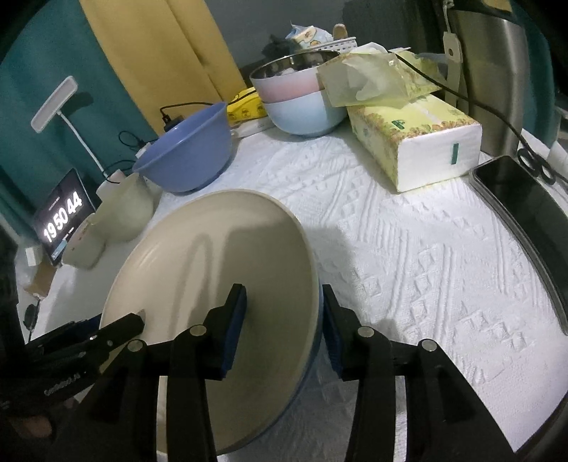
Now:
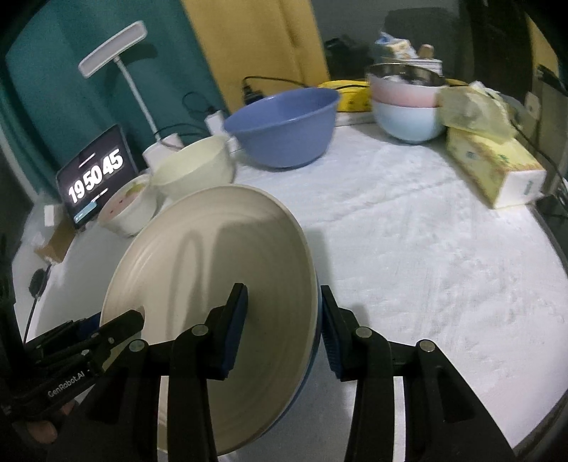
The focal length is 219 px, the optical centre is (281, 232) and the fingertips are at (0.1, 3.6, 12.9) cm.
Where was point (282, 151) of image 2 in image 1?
[182, 175]
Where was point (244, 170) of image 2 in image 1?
[166, 197]
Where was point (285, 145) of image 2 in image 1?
[181, 169]
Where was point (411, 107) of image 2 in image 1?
[298, 97]
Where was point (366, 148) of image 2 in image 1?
[265, 153]
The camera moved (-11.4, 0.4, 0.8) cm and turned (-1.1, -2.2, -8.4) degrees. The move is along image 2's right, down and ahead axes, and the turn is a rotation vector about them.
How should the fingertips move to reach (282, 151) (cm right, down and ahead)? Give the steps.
In image 1: (182, 175)
Lens distortion: too large to triangulate
Estimated depth ≈ 24.6 cm
Right of the camera ≈ 0.2 cm
Down from the camera ≈ -9.5 cm
Offset = (right, down, depth) - fingertips = (0.2, -9.5, 24.6) - (0.1, 3.6, 12.9) = (0.1, -13.1, 11.7) cm
Between the fingers? no
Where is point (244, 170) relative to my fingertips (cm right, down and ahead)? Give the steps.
In image 1: (166, 197)
Lens distortion: too large to triangulate
Estimated depth ≈ 32.6 cm
Right of the camera ≈ -5.7 cm
Down from the camera ≈ -9.5 cm
Offset = (right, down, depth) - fingertips = (-5.7, -9.5, 32.6) - (0.1, 3.6, 12.9) = (-5.8, -13.1, 19.7) cm
Between the fingers? no
